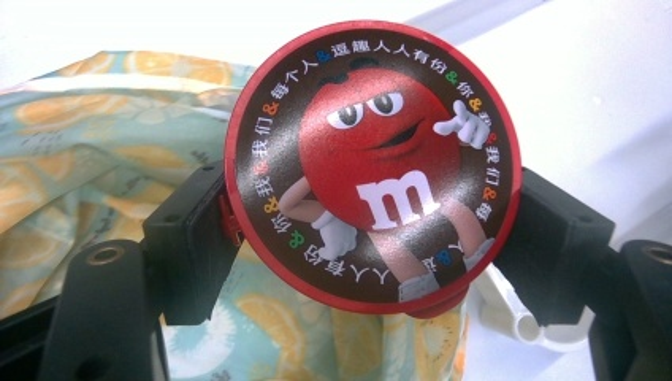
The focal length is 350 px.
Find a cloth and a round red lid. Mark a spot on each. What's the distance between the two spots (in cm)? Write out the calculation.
Cloth: pixel (113, 124), depth ~ 15.2 cm
Round red lid: pixel (371, 156), depth ~ 6.9 cm
Difference across the image ~ 10.8 cm
Depth difference = 15.2 - 6.9 = 8.3 cm
Distance = sqrt(difference across the image**2 + depth difference**2) = sqrt(10.8**2 + 8.3**2) = 13.6 cm
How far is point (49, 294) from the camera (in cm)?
17.9
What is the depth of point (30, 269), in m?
0.170
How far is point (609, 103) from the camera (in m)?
0.251
